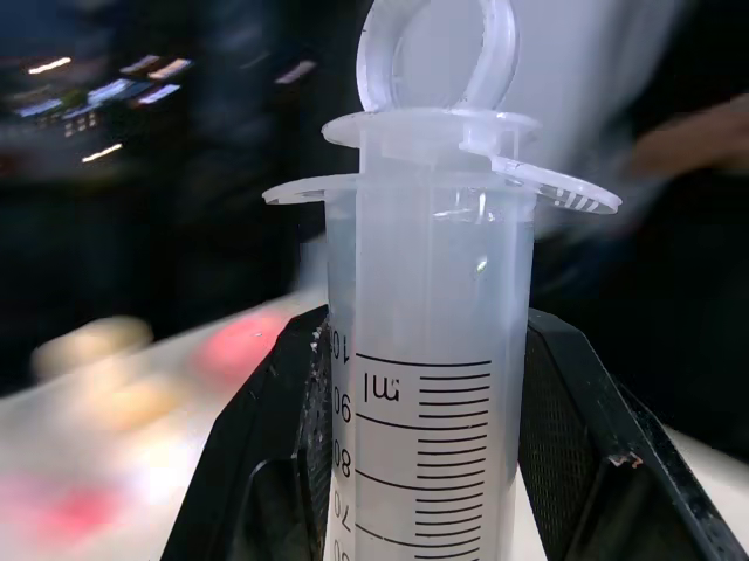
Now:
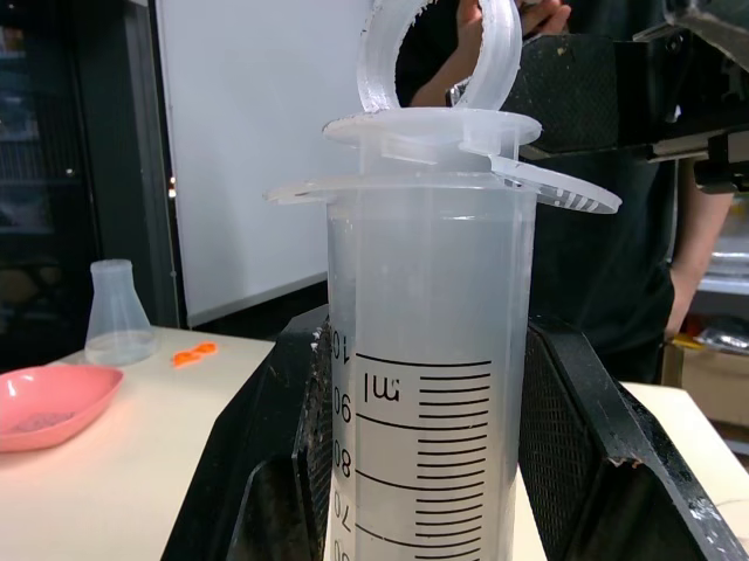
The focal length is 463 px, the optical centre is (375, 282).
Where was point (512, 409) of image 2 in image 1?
on the gripper
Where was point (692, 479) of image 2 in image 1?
on the gripper
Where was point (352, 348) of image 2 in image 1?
moved
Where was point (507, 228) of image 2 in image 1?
moved
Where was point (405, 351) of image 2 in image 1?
moved
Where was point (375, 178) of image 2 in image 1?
moved
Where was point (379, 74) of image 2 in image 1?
moved
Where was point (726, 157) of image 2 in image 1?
moved
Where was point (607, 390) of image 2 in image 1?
on the gripper
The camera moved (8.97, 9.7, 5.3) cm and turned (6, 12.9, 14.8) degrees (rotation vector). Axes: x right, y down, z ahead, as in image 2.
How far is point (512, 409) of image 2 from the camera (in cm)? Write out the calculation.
In image 1: it moves with the camera, so can't triangulate
Depth by eye ≈ 8.1 cm
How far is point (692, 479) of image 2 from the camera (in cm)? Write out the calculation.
In image 1: it moves with the camera, so can't triangulate
Depth by eye ≈ 5.9 cm
